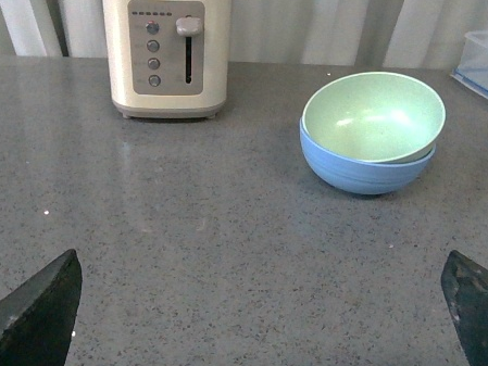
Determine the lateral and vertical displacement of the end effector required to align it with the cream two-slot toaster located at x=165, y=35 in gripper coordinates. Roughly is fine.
7 cm left / 4 cm down
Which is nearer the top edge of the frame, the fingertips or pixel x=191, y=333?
The fingertips
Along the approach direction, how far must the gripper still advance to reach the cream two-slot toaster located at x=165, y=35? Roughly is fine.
About 42 cm
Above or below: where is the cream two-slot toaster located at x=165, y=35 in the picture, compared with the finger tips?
Above
